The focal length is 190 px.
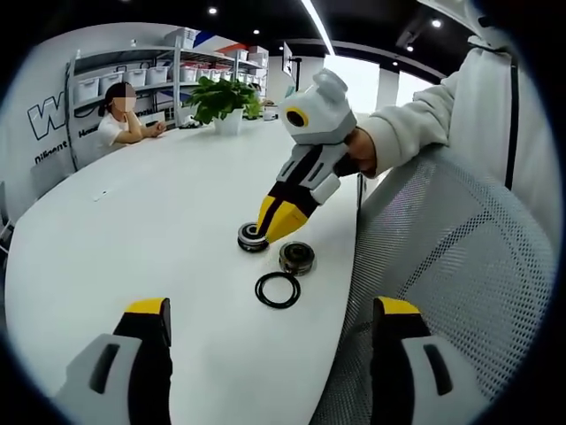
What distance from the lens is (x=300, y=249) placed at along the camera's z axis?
224 millimetres

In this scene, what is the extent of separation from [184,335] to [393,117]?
37.8cm

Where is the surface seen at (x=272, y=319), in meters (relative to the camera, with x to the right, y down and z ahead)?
(-0.006, 0.103, 0.167)

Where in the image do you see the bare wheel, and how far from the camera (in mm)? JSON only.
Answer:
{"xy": [296, 257], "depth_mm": 215}

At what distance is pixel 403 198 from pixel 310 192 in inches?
6.93

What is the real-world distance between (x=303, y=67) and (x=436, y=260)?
20.510 feet

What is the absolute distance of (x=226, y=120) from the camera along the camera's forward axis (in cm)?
78.3

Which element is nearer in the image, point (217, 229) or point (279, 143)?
point (217, 229)

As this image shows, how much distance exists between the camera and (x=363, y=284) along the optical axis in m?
0.22

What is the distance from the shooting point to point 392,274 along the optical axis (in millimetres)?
194

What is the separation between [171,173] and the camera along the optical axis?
43.3cm

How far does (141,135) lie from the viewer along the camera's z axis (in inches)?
32.72

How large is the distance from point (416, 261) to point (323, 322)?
0.12 meters

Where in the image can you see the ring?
[279, 289]

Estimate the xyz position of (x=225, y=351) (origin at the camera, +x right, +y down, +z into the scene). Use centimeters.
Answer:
(-4.9, 12.4, 13.4)

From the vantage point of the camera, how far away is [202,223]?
10.99 inches

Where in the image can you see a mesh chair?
[442, 266]

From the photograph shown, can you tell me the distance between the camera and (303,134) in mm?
204

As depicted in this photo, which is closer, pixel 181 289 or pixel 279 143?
pixel 181 289

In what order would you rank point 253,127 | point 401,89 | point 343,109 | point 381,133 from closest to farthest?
point 343,109
point 381,133
point 253,127
point 401,89
